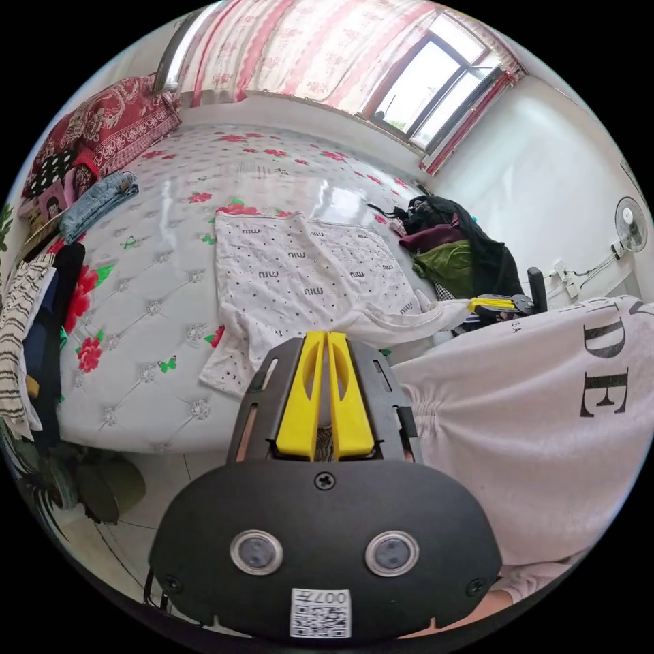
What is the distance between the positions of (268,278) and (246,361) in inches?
8.39

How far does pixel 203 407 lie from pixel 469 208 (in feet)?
8.407

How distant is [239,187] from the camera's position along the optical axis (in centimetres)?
57.9

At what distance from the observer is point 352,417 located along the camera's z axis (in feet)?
0.233

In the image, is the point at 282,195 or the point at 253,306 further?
the point at 282,195

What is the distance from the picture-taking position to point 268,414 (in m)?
0.070

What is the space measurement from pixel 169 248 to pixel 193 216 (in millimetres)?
156

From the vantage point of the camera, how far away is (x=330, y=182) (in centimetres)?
85.5

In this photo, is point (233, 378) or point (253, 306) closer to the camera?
point (233, 378)

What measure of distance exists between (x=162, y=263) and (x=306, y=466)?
1.789 feet

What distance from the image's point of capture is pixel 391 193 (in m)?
1.181

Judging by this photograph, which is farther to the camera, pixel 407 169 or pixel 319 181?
pixel 407 169

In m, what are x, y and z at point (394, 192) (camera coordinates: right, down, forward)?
(0.530, -1.117, 1.247)

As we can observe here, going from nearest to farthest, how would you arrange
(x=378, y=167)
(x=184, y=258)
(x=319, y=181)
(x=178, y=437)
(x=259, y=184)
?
(x=178, y=437), (x=184, y=258), (x=259, y=184), (x=319, y=181), (x=378, y=167)

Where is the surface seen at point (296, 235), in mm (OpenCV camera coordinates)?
(-101, -304, 556)

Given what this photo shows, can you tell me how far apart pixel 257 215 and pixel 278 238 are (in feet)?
0.432

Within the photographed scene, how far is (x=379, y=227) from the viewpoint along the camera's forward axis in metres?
0.798

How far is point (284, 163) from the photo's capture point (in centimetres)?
81.1

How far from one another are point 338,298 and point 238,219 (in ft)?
1.330

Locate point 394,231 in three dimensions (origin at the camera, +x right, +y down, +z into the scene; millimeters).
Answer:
(321, -489, 836)

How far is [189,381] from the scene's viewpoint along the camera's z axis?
0.285 metres

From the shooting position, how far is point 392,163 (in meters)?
1.596

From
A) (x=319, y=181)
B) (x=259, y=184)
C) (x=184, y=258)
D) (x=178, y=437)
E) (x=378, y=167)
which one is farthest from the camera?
(x=378, y=167)
